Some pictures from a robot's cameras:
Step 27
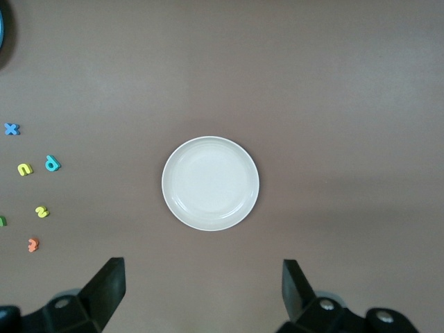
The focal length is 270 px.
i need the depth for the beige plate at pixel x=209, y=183 Approx. 22.3 in.
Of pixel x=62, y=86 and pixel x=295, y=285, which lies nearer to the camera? Pixel x=295, y=285.
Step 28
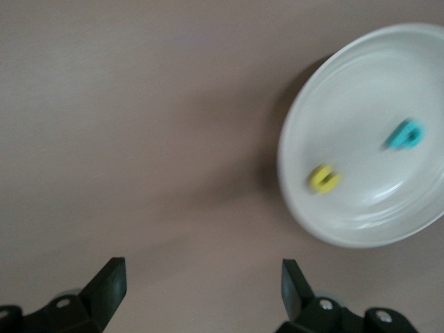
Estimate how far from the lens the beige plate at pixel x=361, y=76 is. Approx. 9.2 in.
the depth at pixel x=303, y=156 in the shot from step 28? Approx. 9.8 in.
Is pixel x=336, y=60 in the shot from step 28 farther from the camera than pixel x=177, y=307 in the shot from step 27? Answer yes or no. No.
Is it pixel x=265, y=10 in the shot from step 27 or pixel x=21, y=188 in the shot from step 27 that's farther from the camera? Pixel x=21, y=188 in the shot from step 27.
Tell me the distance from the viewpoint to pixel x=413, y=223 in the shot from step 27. Approx. 22.3 in.
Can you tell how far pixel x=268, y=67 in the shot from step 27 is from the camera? Approx. 20.7 in.
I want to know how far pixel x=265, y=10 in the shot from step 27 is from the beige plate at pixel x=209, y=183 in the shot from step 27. Approx. 14.0 in.
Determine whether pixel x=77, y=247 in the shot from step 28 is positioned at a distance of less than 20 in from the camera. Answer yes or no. Yes.
